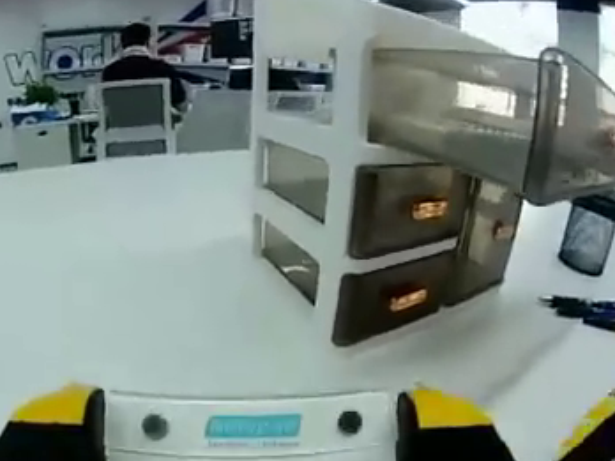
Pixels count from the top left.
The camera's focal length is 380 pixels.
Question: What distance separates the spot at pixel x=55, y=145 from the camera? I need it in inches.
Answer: Around 80.9 inches

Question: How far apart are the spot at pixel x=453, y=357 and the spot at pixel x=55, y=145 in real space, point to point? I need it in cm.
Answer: Around 262.6 centimetres

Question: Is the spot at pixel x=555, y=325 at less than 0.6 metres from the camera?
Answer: Yes

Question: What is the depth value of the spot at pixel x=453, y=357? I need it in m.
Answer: Around 0.261 metres

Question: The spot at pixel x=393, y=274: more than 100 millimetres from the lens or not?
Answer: Yes

